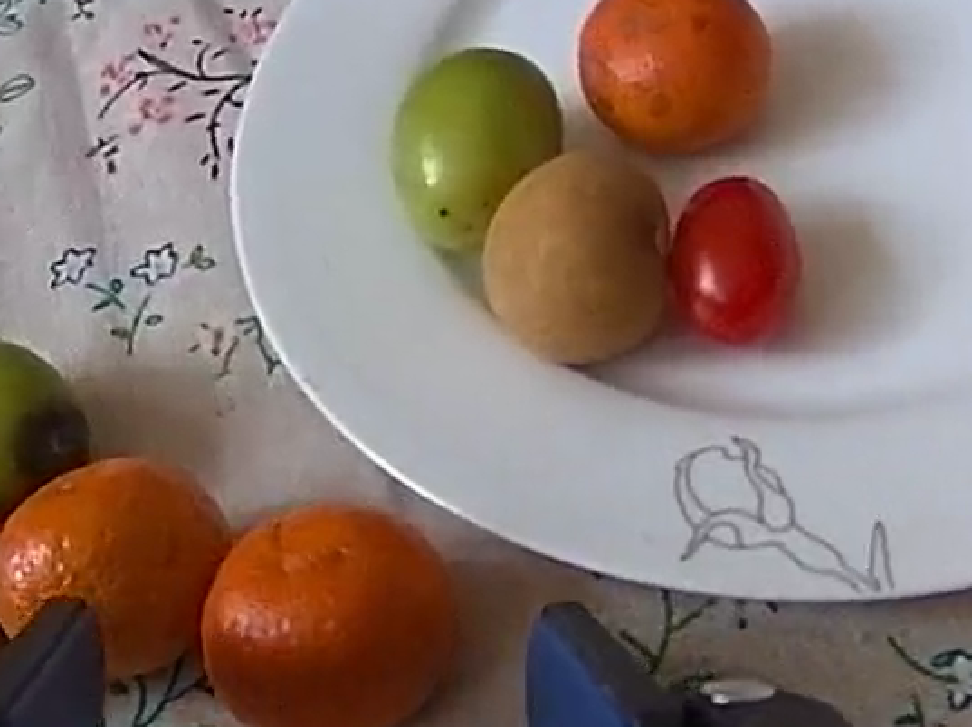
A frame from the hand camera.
The real width of the brown fruit at x=574, y=268 is roughly 26 millimetres.
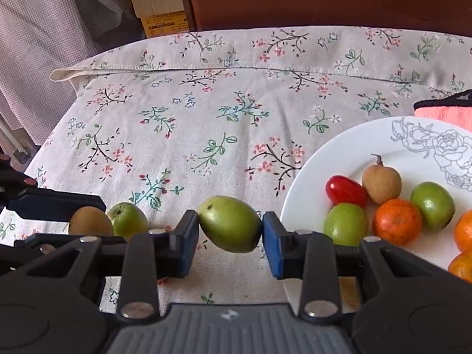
The real width of the green oval fruit at x=231, y=225 is roughly 30 millimetres.
